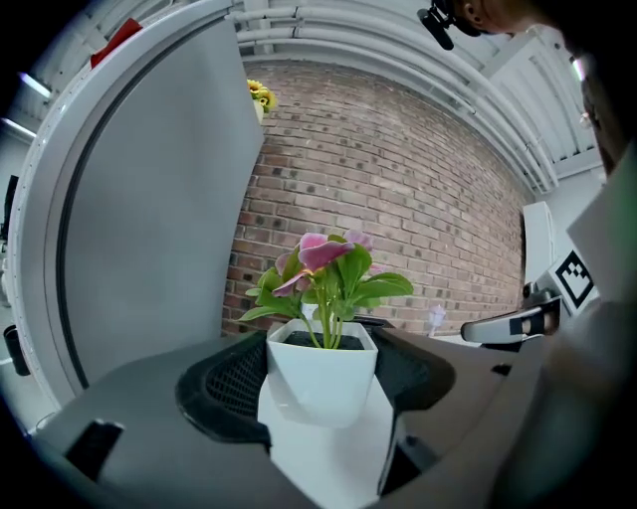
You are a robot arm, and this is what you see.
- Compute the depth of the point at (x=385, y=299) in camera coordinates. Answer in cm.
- Depth: 62.2 centimetres.
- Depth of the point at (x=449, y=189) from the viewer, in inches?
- Approximately 26.8 inches.
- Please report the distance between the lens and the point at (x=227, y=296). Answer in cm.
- I'd say 57.0 centimetres.
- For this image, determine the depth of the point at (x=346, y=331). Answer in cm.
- Roughly 11.0 centimetres from the viewpoint.
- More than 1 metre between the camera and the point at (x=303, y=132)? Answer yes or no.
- No
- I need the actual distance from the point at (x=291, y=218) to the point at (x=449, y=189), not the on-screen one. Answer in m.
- Straight line: 0.922 metres.
